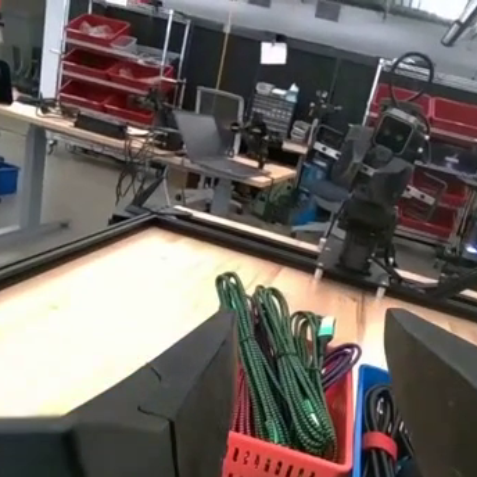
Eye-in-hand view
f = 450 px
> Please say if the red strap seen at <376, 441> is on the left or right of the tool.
Right.
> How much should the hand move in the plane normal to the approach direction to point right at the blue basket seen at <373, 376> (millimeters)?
Right by 75 millimeters; down by 177 millimeters.
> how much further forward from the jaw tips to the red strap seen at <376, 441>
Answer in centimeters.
About 15.1 centimeters.
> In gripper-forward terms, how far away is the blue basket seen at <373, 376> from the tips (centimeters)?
About 23.3 centimeters.
